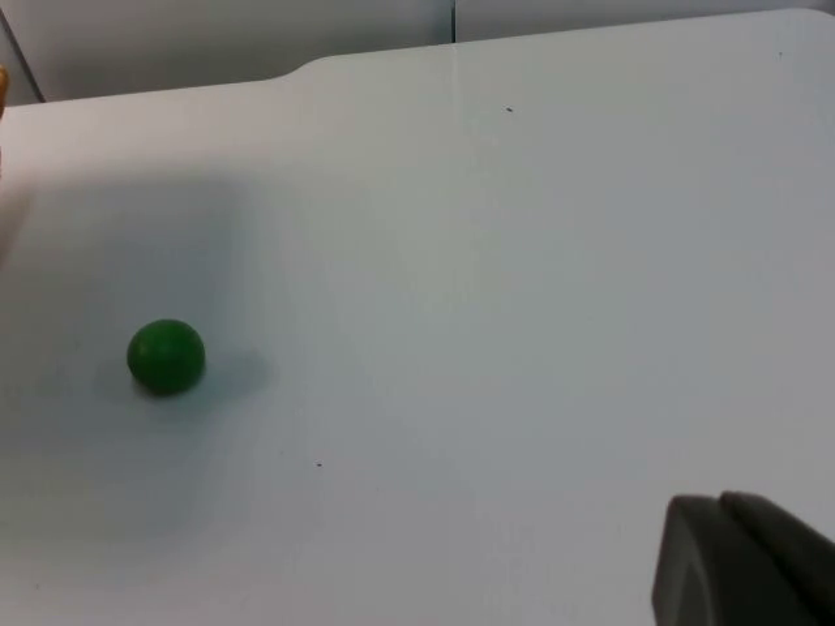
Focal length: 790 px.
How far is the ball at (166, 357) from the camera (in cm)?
47.4
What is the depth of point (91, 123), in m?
0.682
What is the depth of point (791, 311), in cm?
49.7
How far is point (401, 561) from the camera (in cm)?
40.1
